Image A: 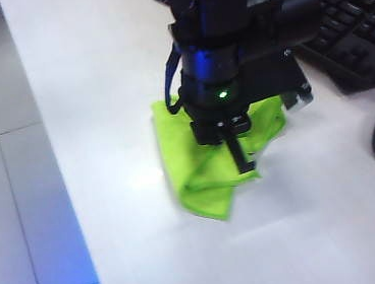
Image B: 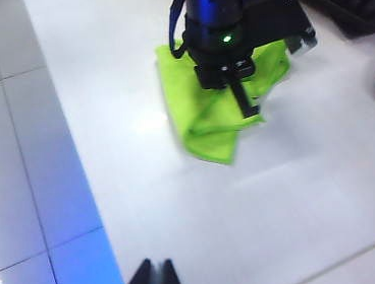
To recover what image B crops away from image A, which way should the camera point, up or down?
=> up
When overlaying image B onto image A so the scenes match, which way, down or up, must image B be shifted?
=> down
